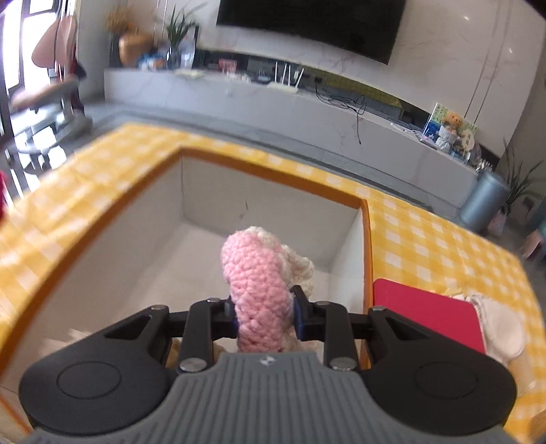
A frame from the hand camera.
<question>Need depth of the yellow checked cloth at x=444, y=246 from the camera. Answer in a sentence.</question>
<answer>The depth is 399 mm.</answer>
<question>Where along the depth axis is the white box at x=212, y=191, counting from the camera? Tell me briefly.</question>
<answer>Maybe 280 mm.</answer>
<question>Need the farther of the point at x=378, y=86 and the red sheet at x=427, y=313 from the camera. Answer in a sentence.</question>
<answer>That would be the point at x=378, y=86.</answer>
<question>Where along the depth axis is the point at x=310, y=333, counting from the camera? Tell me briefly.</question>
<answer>Approximately 90 mm.</answer>
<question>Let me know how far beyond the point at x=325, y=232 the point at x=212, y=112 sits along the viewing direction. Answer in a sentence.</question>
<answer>My estimate is 1317 mm.</answer>
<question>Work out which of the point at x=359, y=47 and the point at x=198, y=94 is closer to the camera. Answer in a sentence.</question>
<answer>The point at x=359, y=47 is nearer the lens.</answer>
